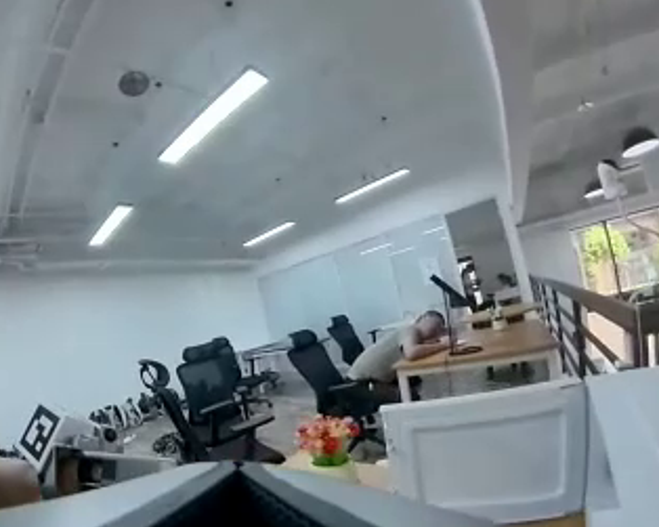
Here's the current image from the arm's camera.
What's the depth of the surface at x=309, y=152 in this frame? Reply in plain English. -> Close to 5.05 metres.
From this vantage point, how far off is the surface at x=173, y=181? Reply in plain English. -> Close to 4.41 metres.
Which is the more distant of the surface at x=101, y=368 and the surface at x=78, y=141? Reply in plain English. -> It's the surface at x=101, y=368.
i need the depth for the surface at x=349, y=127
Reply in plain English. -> Roughly 4.67 metres.
